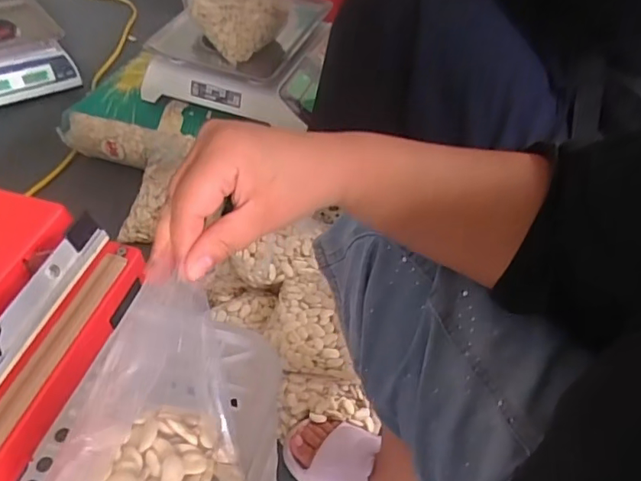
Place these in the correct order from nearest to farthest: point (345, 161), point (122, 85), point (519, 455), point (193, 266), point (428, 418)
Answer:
point (193, 266) → point (345, 161) → point (519, 455) → point (428, 418) → point (122, 85)

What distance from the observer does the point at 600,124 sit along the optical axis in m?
0.72

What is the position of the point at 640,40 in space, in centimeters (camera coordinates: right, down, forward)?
(37.3, -22.8, 65.8)

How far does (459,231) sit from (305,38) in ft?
2.64

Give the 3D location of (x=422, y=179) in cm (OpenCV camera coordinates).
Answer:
(6.4, -3.6, 34.3)

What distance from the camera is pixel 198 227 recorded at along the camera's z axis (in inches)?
11.34

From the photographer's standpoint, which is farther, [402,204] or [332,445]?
[332,445]

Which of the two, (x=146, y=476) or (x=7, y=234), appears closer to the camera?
(x=146, y=476)

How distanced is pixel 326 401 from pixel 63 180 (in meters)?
0.79

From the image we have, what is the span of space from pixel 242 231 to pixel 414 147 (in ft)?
0.43

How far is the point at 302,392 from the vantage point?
73.4cm

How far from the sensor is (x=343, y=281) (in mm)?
522

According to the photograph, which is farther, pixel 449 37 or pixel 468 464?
pixel 449 37

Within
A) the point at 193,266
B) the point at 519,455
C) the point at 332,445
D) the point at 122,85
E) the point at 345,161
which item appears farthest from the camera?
the point at 122,85

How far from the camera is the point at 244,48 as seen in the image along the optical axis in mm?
969

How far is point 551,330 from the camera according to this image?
0.38 meters

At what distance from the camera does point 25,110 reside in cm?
130.3

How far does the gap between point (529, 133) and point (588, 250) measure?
44.2cm

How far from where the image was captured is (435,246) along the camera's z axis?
1.203 ft

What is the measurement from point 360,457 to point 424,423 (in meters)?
0.26

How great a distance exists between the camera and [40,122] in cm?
132.8

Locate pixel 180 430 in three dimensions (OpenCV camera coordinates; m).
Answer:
(-0.090, 0.123, 0.334)

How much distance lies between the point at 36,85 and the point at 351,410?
1.11 metres
